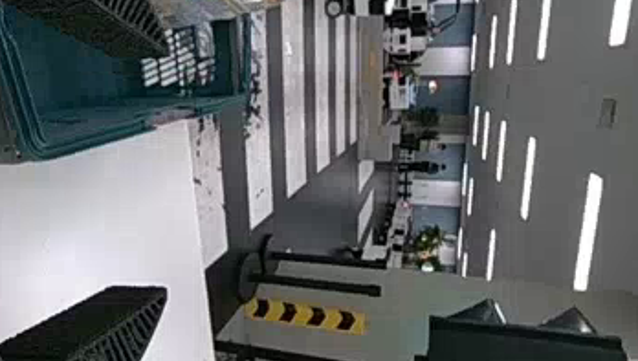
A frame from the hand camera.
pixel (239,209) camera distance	253.2 cm
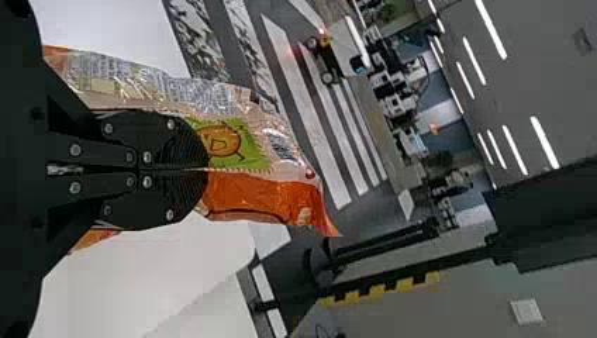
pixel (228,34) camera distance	245.9 cm
